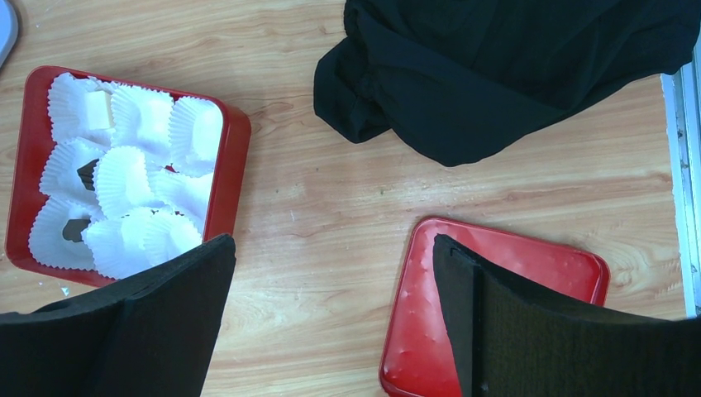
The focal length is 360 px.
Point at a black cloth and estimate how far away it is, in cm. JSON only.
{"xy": [460, 72], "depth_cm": 26.0}
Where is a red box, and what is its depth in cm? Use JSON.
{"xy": [35, 144], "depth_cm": 32.3}
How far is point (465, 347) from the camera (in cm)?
10.8
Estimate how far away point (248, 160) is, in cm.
35.5
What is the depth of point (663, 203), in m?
0.330
